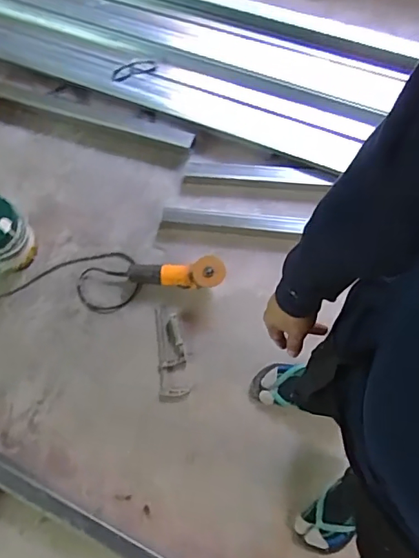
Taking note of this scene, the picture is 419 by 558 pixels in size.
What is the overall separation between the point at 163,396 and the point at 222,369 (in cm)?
17.3

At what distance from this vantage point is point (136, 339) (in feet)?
4.40

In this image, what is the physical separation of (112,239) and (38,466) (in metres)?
0.65

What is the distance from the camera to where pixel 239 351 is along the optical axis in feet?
4.44

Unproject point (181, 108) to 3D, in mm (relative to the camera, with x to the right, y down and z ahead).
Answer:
(-91, -533, 1532)

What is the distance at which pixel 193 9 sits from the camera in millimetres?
1642

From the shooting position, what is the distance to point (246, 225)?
141.0 cm

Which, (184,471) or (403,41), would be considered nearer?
(184,471)

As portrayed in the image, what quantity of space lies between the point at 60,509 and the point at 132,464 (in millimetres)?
200

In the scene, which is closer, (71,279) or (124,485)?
(124,485)

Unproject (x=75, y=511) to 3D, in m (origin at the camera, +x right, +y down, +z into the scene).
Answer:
(-0.329, 0.569, 1.195)

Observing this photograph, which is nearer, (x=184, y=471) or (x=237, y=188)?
(x=184, y=471)

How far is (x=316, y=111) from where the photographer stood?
4.980 feet

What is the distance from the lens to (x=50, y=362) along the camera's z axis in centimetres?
134.8

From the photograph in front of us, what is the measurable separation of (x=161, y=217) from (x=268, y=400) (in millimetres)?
598

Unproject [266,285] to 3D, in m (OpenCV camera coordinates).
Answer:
(0.158, 0.018, 1.416)

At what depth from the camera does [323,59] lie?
5.092ft

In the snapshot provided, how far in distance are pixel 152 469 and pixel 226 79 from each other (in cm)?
117.7

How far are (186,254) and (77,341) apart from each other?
0.40 meters

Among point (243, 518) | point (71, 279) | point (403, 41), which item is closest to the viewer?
point (243, 518)

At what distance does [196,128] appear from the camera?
1496 mm

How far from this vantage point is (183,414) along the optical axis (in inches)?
51.40

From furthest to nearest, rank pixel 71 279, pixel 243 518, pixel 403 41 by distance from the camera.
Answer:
pixel 403 41 > pixel 71 279 > pixel 243 518
